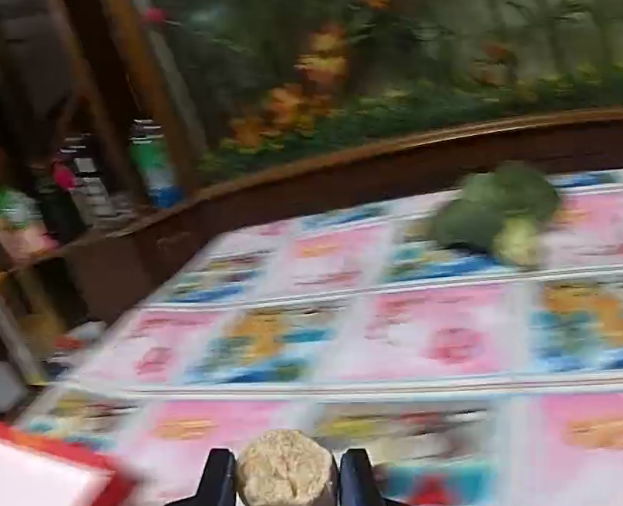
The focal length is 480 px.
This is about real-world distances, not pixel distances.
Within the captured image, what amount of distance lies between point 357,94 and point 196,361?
109.7 cm

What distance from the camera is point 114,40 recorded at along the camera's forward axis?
159.1 cm

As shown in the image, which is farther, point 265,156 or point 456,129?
point 265,156

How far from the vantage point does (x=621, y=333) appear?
27.0 cm

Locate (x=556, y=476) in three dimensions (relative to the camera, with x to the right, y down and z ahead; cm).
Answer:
(12.2, 10.2, 19.0)

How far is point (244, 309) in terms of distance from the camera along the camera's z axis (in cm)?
49.5

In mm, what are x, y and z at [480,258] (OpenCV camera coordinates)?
(162, 0, 437)

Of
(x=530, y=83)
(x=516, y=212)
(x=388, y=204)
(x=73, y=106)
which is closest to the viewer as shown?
(x=516, y=212)

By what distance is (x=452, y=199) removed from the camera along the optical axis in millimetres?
447

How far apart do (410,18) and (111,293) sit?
1.373m

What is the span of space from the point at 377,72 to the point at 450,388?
117.4 cm

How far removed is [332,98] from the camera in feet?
4.403

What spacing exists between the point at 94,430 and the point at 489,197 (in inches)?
16.05

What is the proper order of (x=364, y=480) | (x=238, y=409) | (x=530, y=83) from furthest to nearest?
(x=530, y=83)
(x=238, y=409)
(x=364, y=480)

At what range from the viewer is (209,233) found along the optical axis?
5.218 ft

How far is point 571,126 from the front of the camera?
41.82 inches

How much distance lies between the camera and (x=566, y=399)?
0.235 metres

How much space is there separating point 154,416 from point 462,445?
0.800ft

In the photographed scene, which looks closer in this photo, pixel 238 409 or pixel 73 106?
pixel 238 409

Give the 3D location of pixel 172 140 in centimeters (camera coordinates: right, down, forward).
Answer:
(-45.0, -38.5, 150.4)

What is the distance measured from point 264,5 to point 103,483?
136.1 centimetres

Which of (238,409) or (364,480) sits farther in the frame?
(238,409)

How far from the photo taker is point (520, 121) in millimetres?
1110
